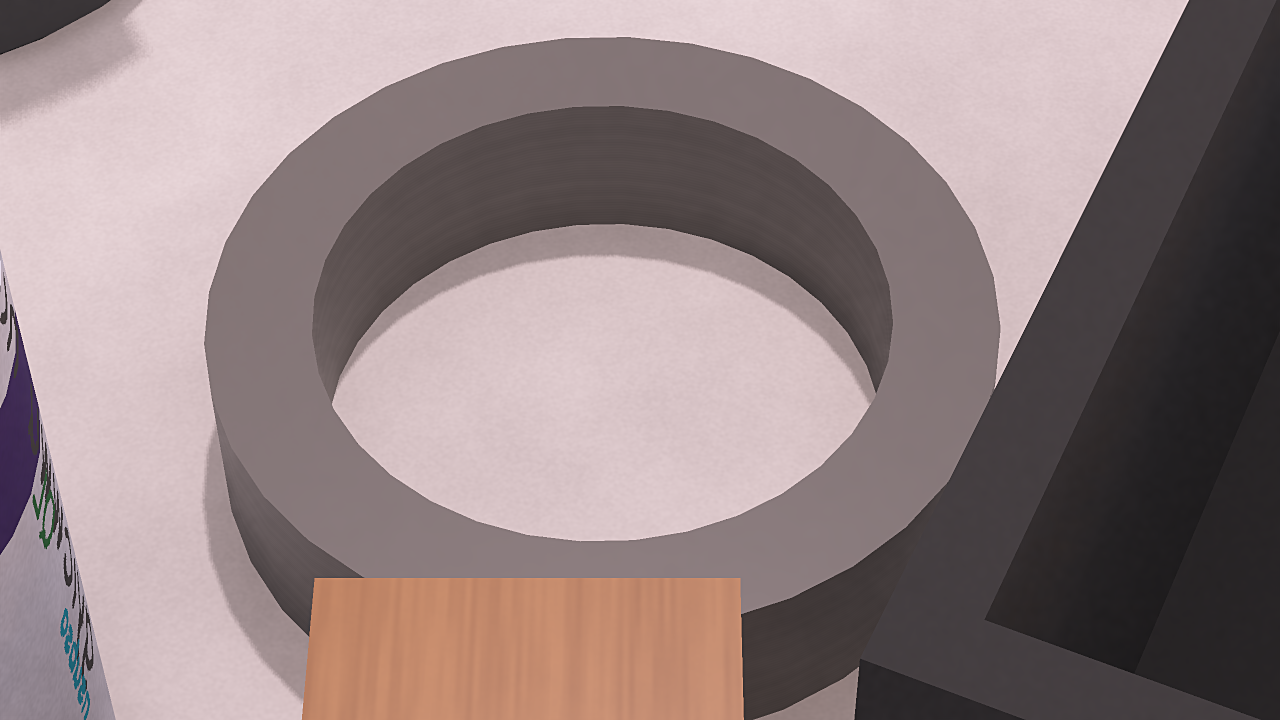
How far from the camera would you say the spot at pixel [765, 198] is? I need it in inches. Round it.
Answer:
About 16 in.
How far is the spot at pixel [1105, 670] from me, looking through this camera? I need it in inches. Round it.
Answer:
About 9 in.
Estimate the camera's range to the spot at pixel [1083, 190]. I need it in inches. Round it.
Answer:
About 17 in.
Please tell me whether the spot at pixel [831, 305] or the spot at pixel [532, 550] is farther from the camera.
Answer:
The spot at pixel [831, 305].
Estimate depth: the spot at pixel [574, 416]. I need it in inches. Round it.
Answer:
About 16 in.
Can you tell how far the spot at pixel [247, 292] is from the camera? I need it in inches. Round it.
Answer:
About 15 in.
